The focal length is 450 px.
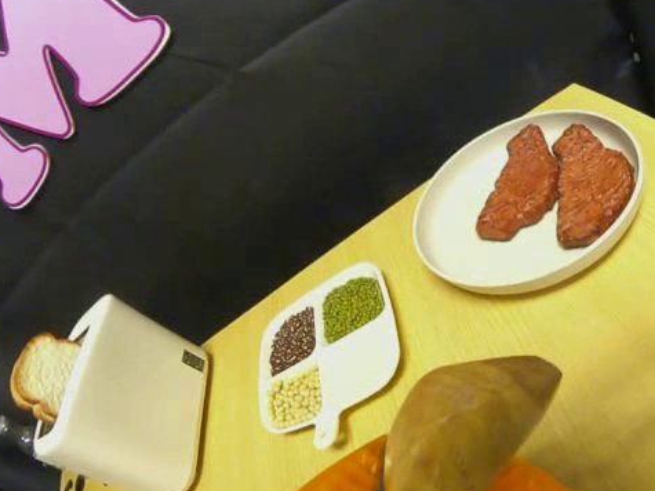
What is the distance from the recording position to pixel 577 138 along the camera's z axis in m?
0.31

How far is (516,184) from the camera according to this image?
0.34 metres

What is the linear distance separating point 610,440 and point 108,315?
0.47 meters

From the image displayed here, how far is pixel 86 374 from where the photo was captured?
37.1cm

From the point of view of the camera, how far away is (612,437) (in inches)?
6.92

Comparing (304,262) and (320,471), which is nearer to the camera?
(320,471)

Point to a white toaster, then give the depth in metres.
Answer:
[126,400], 0.391 metres

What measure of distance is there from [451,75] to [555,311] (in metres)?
0.43

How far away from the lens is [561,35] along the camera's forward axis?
20.96 inches

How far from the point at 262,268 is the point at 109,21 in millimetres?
449

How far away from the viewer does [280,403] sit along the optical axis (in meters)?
0.37

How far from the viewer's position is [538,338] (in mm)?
252

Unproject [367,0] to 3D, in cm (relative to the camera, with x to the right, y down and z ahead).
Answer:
(3.3, -35.1, 47.7)

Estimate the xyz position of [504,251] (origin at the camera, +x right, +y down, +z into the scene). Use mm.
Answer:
(134, 6, 317)

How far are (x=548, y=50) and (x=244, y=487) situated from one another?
0.74 m

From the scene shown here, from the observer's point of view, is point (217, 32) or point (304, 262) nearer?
point (217, 32)

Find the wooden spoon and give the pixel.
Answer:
[461,428]

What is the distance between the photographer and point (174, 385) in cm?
45.4

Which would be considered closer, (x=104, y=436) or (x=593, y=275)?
(x=593, y=275)
